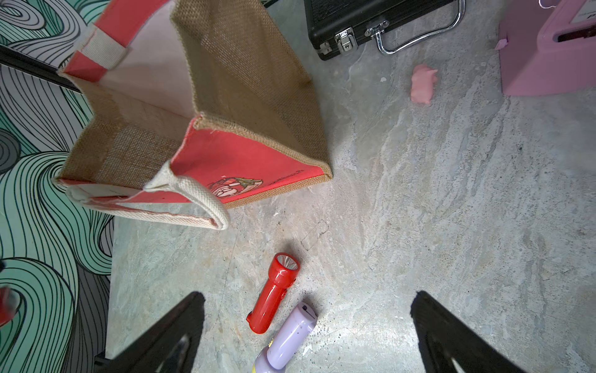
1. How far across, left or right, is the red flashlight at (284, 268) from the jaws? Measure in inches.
Left 1.1 in.
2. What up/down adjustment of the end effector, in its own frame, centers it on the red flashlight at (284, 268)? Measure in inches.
Down 6.2 in.
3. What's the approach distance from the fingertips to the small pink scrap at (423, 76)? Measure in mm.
Around 244 mm.
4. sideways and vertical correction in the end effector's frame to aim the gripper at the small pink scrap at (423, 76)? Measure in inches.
Right 6.1 in and up 3.3 in.
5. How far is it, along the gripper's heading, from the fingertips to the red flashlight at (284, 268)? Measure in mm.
Around 166 mm.
